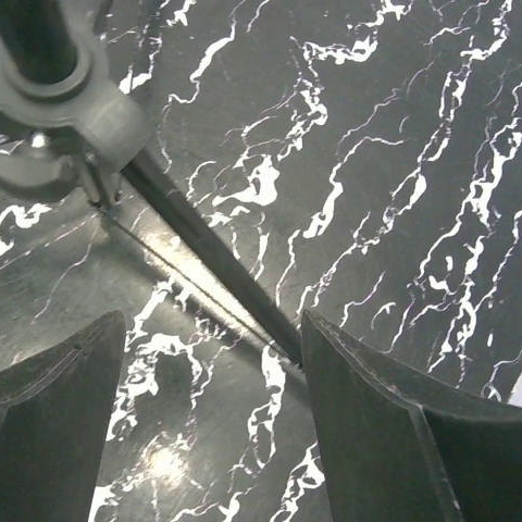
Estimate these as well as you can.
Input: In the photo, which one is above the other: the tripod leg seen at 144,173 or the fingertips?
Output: The tripod leg seen at 144,173 appears above the fingertips in the photo.
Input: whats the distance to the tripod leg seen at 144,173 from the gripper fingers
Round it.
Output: It measures 6 cm.
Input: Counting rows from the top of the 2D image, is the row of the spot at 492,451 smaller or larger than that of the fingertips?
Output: The row number is larger for the spot at 492,451.
